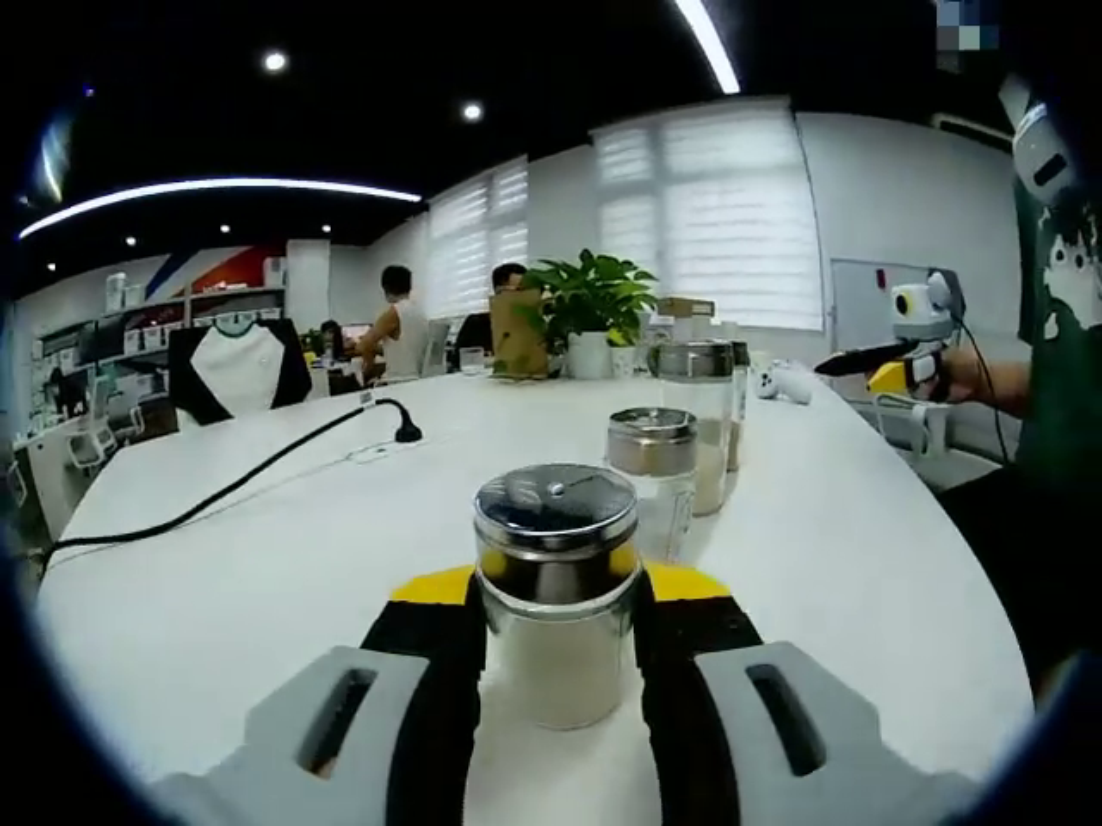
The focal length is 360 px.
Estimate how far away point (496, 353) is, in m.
1.013
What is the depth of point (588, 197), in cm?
256.4
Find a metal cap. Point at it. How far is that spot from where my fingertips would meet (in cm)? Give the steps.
Where the fingertips would meet: pixel (556, 547), depth ≈ 12.4 cm
Metal cap: pixel (651, 439), depth ≈ 15.2 cm
Ahead = object depth - fingertip depth = 15.2 - 12.4 = 2.8 cm
Right of the fingertips ≈ 4.1 cm
Down from the fingertips ≈ -3.7 cm
Total distance = sqrt(ahead^2 + right^2 + down^2) = sqrt(2.8^2 + 4.1^2 + (-3.7)^2) = 6.2 cm
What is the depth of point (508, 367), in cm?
99.8
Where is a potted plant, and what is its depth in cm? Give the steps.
Position in the image: (594, 296)
Edge pixels: (534, 268), (635, 343)
Span in pixels = sqrt((635 - 534)^2 + (343 - 268)^2) = 126 px
Real span ≈ 34.7 cm
Distance from the camera = focal length * real span / span in pixels = 360 * 34.7 / 126 = 99.1 cm
